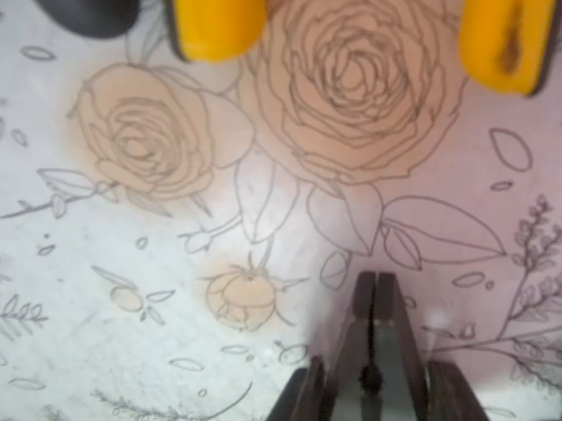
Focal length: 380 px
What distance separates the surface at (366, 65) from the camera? 6.2 cm.
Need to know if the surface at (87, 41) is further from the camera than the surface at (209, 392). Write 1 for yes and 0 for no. 0
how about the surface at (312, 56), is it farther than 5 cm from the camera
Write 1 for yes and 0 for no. 1
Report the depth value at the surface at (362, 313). Depth: 7.4 cm.
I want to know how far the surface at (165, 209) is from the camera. Close to 9.0 cm.
